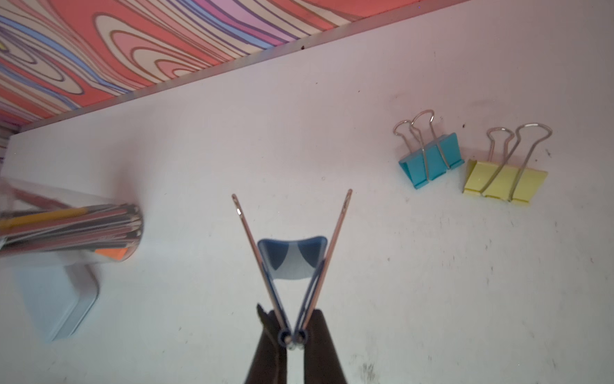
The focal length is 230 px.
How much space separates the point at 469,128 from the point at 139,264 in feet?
1.471

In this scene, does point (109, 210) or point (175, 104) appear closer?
point (109, 210)

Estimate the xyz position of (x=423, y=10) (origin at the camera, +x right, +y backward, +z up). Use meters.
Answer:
(0.148, -0.300, 0.215)

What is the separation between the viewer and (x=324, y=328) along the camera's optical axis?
81mm

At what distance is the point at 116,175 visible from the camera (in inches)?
14.88

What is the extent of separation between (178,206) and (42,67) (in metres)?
0.346

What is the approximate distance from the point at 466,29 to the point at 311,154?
22.5 centimetres

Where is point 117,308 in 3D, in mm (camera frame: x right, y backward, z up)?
(-266, -320, -153)

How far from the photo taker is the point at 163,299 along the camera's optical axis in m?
0.304

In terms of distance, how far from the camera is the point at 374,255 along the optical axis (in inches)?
9.77

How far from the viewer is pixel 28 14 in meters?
0.307

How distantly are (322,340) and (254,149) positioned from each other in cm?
27.4

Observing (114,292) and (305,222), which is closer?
(305,222)

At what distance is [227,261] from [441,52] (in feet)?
1.152

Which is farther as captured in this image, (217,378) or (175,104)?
(175,104)

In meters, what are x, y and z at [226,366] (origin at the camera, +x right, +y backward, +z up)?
(-0.092, -0.263, -0.185)

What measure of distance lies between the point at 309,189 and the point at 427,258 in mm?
142

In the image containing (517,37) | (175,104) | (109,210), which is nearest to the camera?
(517,37)

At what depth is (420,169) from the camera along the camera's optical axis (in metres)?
0.242

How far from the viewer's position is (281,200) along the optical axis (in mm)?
290

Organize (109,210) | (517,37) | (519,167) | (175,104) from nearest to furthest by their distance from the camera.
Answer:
(519,167)
(517,37)
(109,210)
(175,104)

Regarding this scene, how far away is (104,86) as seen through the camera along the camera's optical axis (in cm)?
42.3

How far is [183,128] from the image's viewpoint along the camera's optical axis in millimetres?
362
